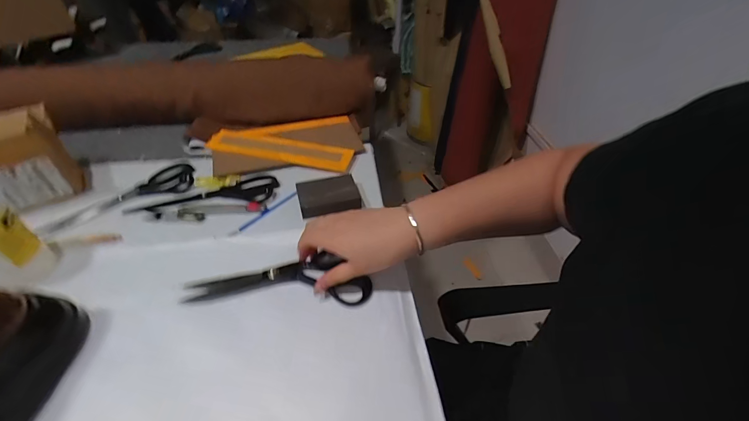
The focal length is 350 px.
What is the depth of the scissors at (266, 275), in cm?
46.1
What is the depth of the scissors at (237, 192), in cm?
60.0
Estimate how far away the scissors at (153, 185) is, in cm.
59.1
